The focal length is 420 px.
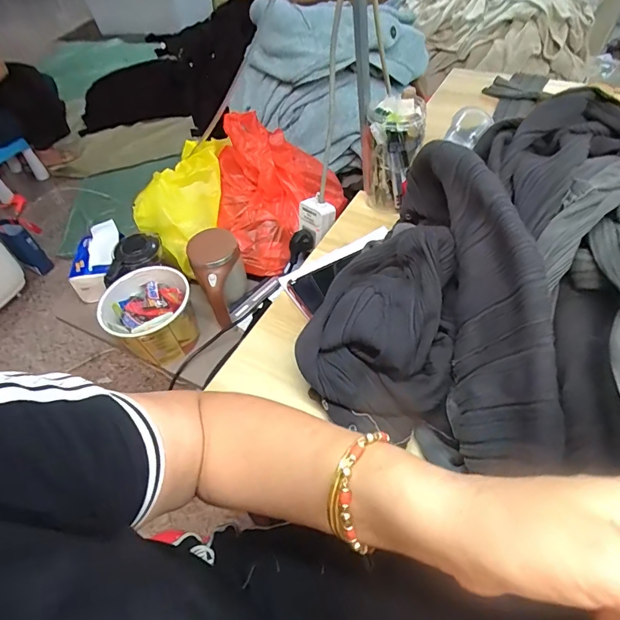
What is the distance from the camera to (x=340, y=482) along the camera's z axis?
0.716ft

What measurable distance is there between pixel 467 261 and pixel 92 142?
2253 mm

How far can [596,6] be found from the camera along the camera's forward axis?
188.8cm

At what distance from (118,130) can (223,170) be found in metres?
1.735

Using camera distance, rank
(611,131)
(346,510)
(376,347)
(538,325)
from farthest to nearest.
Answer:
(611,131)
(376,347)
(538,325)
(346,510)

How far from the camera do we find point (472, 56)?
185.8cm

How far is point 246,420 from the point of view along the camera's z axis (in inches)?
11.64

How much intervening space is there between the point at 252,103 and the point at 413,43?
1.217 feet

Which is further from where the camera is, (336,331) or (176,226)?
(176,226)

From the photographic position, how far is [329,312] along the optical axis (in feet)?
1.473

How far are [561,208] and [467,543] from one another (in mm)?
322

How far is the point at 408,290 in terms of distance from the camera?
1.338 feet

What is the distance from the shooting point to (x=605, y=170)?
0.414 m

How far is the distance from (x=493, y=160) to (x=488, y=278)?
0.156 metres

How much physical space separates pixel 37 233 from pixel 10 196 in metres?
0.481

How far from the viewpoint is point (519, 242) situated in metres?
0.336

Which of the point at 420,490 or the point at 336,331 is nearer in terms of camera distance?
the point at 420,490

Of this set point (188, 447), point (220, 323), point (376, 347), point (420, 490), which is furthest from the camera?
point (220, 323)

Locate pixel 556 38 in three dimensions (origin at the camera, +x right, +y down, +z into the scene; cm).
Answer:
(104.5, -115.3, 176.8)

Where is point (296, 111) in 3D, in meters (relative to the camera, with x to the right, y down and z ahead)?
(-0.031, -0.437, 0.919)

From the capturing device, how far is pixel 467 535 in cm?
16.9

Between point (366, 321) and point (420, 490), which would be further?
point (366, 321)

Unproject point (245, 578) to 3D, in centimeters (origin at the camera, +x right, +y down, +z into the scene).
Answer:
(-5.5, 23.0, 35.6)
